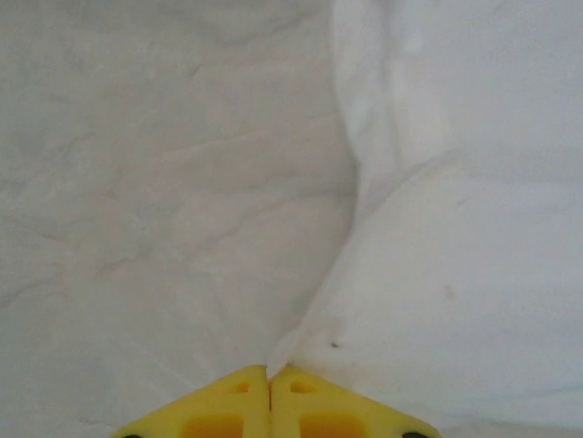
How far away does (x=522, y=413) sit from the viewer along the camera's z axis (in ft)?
0.658

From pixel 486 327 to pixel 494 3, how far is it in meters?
0.186

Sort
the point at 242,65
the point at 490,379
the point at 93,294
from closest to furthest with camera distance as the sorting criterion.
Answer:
the point at 490,379 → the point at 93,294 → the point at 242,65

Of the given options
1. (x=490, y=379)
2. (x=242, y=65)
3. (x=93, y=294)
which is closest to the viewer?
(x=490, y=379)

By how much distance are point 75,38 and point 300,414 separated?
27.8 cm

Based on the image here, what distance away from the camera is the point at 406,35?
250 mm

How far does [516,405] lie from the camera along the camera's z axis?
0.201 meters

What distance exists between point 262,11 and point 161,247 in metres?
0.156

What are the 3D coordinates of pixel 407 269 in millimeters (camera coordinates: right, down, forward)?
(60, 26, 218)

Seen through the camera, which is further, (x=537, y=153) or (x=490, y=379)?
(x=537, y=153)

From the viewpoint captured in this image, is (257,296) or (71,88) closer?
(257,296)

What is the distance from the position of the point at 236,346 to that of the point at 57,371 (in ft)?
0.327

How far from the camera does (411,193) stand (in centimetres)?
22.7

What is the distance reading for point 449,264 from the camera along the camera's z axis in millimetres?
217

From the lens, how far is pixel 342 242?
224 millimetres

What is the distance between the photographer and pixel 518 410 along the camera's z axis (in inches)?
7.89

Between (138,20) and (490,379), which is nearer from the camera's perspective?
(490,379)

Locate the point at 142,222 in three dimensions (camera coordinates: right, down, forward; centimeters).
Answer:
(-8.4, 0.2, 23.1)

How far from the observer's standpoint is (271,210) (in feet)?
0.754

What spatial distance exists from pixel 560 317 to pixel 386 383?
0.091 meters

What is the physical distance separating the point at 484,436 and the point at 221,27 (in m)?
0.267

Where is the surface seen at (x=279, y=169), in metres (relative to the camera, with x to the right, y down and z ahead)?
(-0.007, -0.028, 0.235)

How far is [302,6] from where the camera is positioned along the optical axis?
0.844 feet
